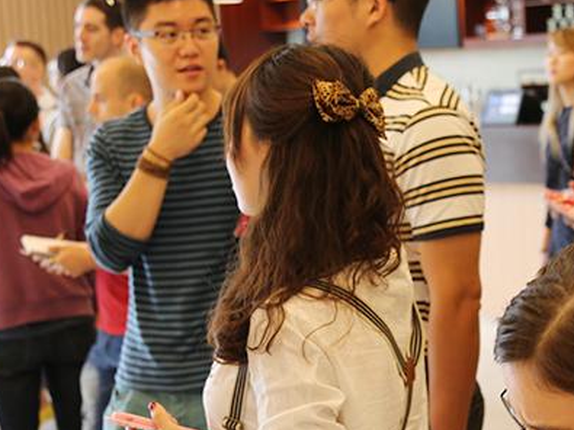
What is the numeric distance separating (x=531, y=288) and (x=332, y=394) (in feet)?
1.34

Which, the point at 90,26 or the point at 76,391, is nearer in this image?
the point at 76,391

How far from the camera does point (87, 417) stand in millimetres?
3497

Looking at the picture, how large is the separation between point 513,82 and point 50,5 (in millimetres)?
6208

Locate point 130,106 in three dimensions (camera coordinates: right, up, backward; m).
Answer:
(-0.52, 0.36, -3.60)

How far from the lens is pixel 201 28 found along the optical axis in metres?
2.42

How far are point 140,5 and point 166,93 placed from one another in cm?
23

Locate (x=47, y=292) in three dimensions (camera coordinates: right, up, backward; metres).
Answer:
(-0.72, -0.24, -3.32)

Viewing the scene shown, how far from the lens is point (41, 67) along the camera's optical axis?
664 centimetres

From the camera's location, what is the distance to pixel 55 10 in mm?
14397

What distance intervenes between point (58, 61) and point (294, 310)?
5146 mm

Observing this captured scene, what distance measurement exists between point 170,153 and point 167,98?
0.26m

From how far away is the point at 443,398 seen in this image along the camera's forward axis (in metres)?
1.97

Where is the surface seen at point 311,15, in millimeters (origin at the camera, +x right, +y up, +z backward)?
(54, 434, -2277)

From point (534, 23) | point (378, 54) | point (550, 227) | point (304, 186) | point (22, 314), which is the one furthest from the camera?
point (534, 23)

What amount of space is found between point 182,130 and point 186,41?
30 centimetres

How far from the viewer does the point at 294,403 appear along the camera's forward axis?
141 centimetres

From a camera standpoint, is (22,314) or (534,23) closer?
(22,314)

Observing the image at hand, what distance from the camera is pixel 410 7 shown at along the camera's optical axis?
7.24 feet

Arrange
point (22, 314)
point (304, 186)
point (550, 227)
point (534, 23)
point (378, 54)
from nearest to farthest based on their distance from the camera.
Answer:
point (304, 186) < point (378, 54) < point (22, 314) < point (550, 227) < point (534, 23)

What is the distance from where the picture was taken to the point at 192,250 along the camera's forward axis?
2198mm

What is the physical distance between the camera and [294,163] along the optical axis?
147cm

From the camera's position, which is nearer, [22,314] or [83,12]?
[22,314]
